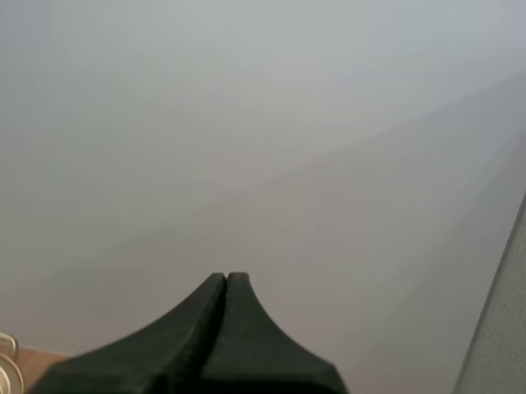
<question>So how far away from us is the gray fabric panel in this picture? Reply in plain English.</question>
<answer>It's about 0.474 metres away.</answer>
